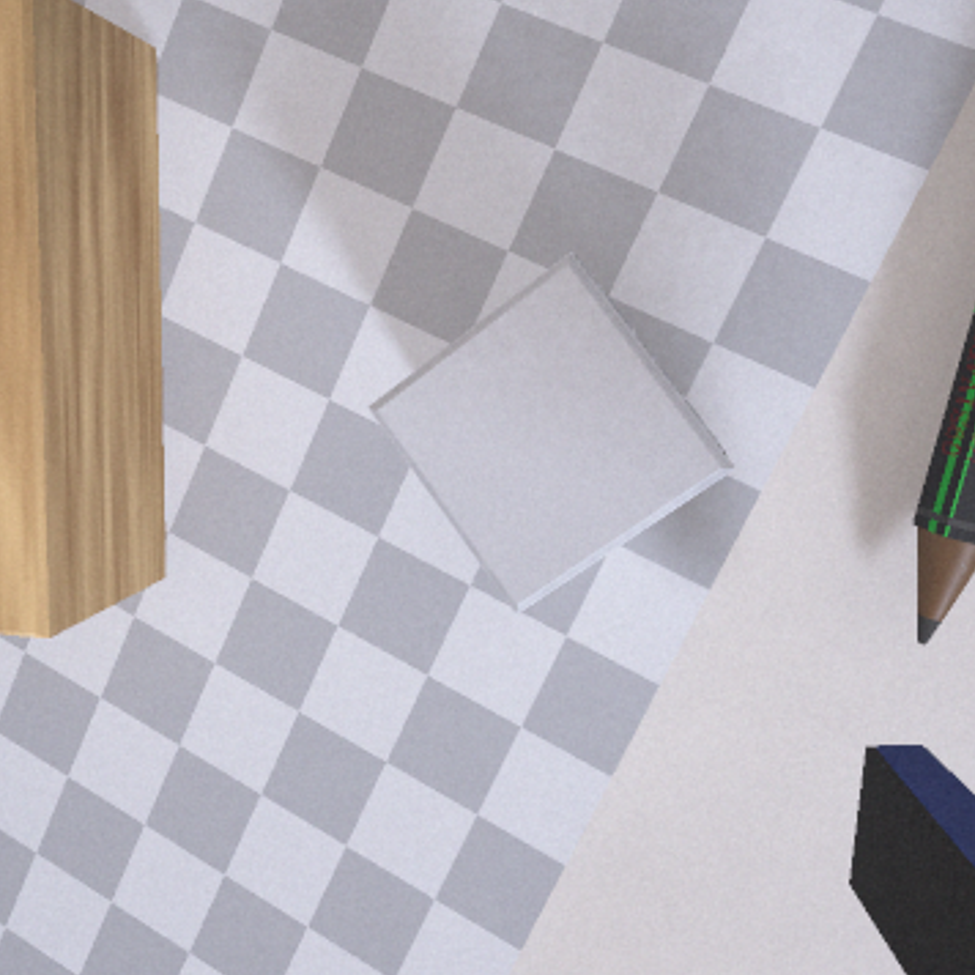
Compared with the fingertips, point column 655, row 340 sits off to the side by 3 cm to the right.
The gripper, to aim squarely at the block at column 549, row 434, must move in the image up.
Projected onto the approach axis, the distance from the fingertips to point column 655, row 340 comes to 4 cm.
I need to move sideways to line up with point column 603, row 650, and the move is 3 cm to the right.
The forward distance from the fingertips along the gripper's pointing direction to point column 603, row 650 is 3 cm.
